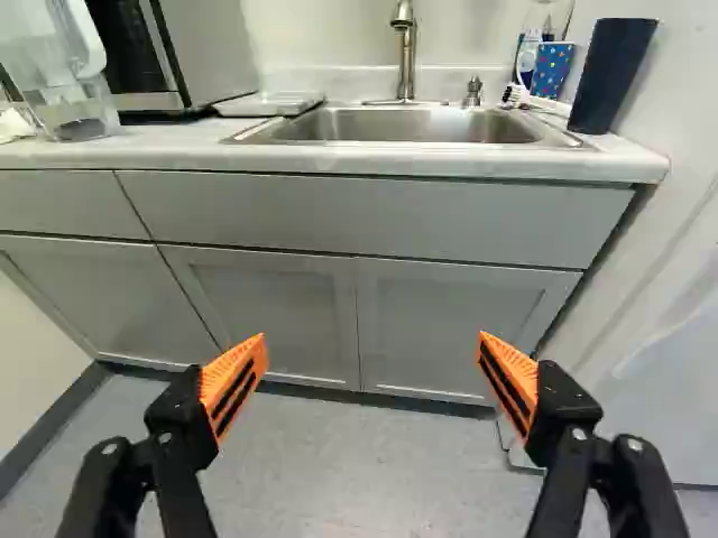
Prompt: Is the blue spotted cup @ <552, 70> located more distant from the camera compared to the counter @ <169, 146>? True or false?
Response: True

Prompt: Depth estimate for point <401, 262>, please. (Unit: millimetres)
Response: 554 mm

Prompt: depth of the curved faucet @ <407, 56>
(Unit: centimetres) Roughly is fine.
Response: 70 cm

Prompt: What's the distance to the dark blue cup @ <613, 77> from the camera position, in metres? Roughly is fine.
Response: 0.42 m

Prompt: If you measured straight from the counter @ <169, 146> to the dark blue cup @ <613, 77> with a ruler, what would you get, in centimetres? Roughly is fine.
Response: 76 cm

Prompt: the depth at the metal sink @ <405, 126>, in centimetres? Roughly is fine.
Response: 79 cm

